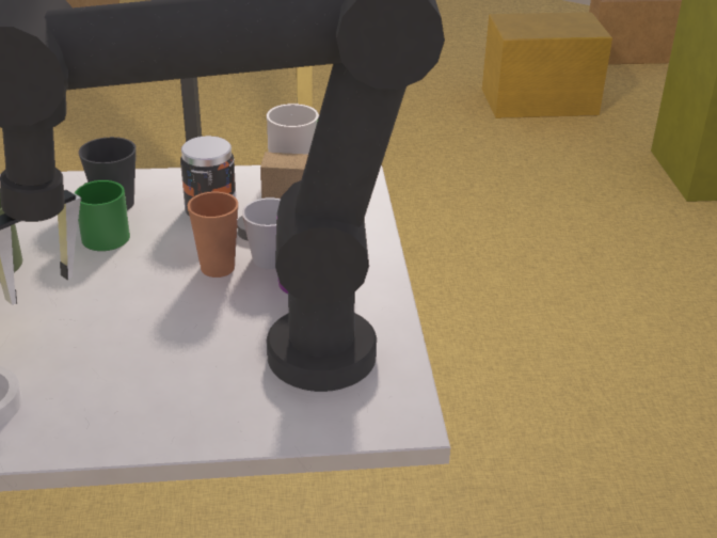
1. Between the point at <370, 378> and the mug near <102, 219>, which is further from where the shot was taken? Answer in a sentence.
Of the mug near <102, 219> and the point at <370, 378>, the one farther from the camera is the mug near <102, 219>.
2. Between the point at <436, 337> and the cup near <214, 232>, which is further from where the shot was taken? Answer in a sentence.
Of the cup near <214, 232> and the point at <436, 337>, the one farther from the camera is the point at <436, 337>.
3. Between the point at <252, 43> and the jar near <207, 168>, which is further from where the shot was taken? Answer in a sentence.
Of the jar near <207, 168> and the point at <252, 43>, the one farther from the camera is the jar near <207, 168>.
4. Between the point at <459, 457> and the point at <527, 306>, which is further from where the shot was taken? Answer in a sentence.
Of the point at <527, 306> and the point at <459, 457>, the one farther from the camera is the point at <527, 306>.
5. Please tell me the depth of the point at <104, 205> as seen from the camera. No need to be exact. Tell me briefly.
The point at <104, 205> sits 1.5 m from the camera.
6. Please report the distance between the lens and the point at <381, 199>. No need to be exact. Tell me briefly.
The point at <381, 199> is at a depth of 1.7 m.
